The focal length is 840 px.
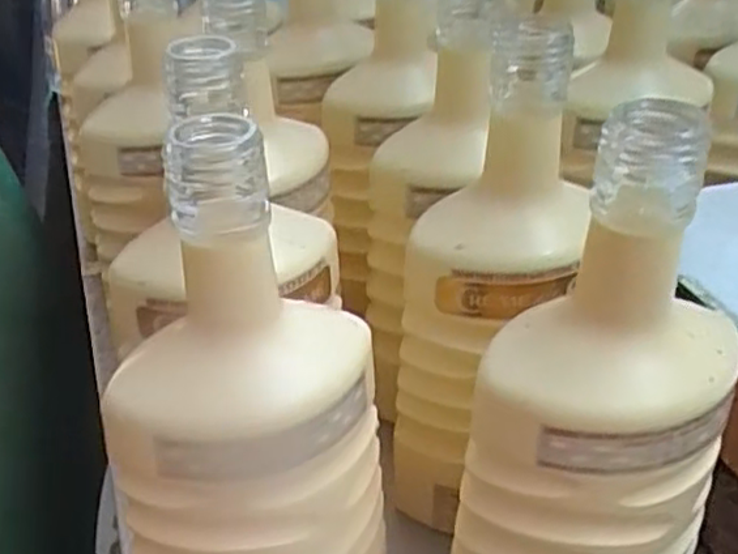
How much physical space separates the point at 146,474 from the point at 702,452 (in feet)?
0.63

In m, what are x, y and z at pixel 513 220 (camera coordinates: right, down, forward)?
(0.060, -0.023, 0.355)

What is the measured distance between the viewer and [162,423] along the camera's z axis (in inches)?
10.88

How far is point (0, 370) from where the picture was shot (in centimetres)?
68.4

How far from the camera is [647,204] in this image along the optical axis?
0.26m

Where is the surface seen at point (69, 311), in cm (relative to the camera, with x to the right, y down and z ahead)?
(-29.6, 3.4, 82.0)

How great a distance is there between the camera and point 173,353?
282 mm

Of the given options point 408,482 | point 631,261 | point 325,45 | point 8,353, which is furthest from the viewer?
point 8,353

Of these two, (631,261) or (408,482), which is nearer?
(631,261)

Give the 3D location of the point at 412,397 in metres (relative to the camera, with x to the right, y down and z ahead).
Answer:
(0.021, 0.059, 0.412)

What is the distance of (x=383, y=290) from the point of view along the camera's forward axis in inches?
18.35

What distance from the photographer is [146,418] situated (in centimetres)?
27.7

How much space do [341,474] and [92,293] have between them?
0.38 meters

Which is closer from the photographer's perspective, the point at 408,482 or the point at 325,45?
the point at 408,482

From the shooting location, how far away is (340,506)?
0.31m

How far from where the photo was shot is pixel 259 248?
26.8cm

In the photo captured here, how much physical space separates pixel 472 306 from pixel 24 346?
0.51 meters

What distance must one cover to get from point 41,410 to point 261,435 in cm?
49.2

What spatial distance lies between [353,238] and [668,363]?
10.97 inches

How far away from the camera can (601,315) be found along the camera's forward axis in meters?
0.28

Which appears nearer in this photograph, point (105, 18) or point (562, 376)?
point (562, 376)

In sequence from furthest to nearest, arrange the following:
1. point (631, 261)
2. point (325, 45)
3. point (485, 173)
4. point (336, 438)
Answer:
1. point (325, 45)
2. point (485, 173)
3. point (336, 438)
4. point (631, 261)

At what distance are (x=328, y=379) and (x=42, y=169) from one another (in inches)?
31.46
